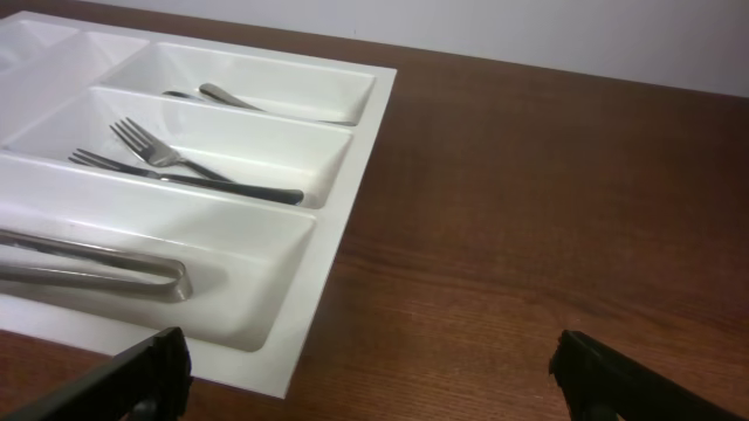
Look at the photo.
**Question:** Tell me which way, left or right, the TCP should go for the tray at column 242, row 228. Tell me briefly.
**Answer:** The answer is left.

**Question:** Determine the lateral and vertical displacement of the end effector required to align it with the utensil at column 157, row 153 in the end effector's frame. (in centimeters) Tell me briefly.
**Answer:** Go 20.0 cm to the left and 2.8 cm down.

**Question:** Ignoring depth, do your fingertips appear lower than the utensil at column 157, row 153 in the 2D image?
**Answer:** Yes.

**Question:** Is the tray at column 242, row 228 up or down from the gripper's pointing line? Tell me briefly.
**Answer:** You'd move down.

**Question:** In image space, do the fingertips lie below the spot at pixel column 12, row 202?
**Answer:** Yes.

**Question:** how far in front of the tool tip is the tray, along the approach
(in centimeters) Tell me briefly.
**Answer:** 15.8 cm ahead.

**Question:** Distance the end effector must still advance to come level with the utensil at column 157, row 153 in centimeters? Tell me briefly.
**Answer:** Looks like 26.7 cm.

